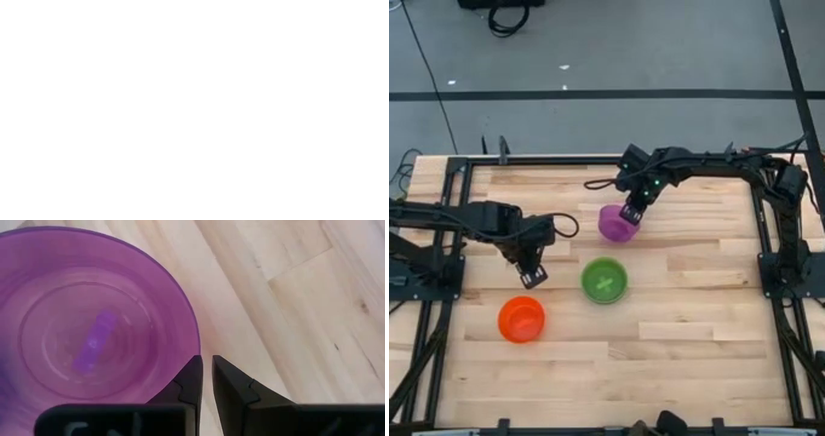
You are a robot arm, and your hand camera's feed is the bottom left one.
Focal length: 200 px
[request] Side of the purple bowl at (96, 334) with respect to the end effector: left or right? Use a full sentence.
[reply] Measured against the claw, the purple bowl at (96, 334) lies left.
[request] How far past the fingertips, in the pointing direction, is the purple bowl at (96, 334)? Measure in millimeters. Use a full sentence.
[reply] In the pointing direction, the distance still to close between the jaws and the purple bowl at (96, 334) is 39 millimeters.
